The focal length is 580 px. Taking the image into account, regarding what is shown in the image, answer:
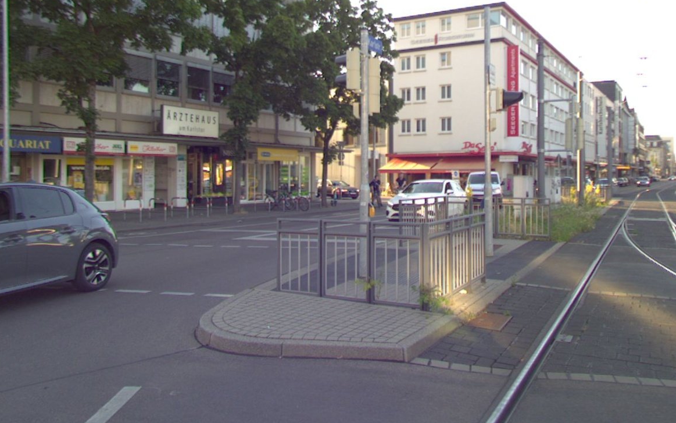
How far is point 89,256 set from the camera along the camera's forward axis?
24.8ft

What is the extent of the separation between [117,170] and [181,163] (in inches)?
140

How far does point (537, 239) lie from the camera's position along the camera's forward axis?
43.1 ft

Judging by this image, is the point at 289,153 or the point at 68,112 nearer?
the point at 68,112

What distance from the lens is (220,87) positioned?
97.8 feet

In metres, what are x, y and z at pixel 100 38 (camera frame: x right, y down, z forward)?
(-7.77, -5.51, 18.91)

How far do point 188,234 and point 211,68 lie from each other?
13.0 meters

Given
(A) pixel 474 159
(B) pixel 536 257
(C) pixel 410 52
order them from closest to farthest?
(B) pixel 536 257 < (A) pixel 474 159 < (C) pixel 410 52

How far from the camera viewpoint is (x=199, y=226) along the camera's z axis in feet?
71.9

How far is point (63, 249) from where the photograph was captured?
7.23 metres

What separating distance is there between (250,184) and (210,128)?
27.6 ft

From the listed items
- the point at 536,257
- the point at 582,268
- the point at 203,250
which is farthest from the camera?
the point at 203,250

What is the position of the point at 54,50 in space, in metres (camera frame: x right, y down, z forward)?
(-9.02, -5.00, 18.49)

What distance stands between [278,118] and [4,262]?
22.4 m

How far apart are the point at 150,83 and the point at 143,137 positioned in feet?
7.92

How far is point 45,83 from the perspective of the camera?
2226 centimetres

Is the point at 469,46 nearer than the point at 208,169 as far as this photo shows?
No

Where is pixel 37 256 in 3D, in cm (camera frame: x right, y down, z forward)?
(-344, 49, 684)

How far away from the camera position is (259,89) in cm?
2555

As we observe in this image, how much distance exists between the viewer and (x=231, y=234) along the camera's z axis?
18.7m

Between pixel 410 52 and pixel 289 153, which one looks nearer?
pixel 289 153

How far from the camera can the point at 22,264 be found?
6.71m

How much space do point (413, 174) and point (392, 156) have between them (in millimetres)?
5132
